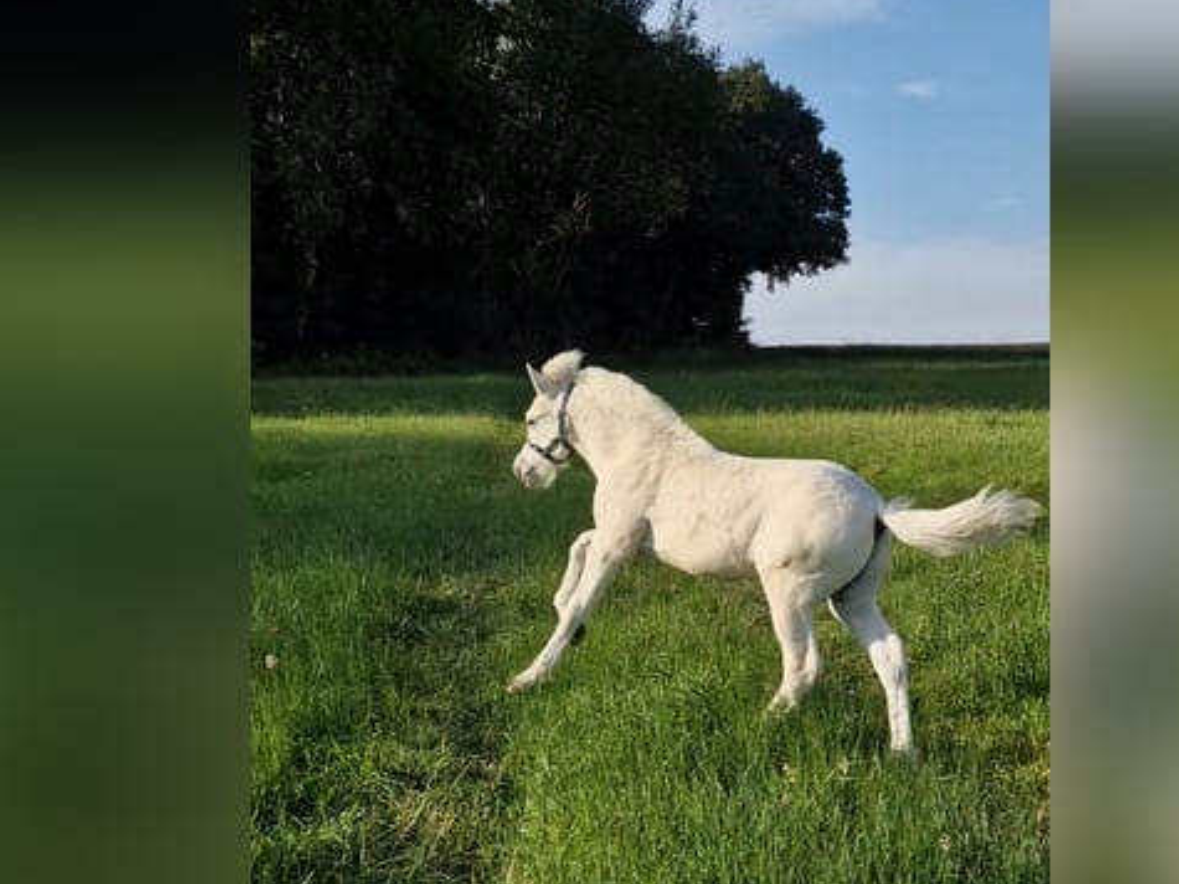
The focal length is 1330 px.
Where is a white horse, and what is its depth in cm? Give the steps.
Pixel: (733, 522)
Edges: (524, 448), (996, 542)
Size in the image = √((996 - 524)² + (542 - 448)²) = 481 px
Real size ≈ 155.0 cm
Depth = focal length × real size / size in the image = 1330 × 155.0 / 481 = 428.6 cm
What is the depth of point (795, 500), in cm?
421.7
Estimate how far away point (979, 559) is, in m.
4.247
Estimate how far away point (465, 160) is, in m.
4.220
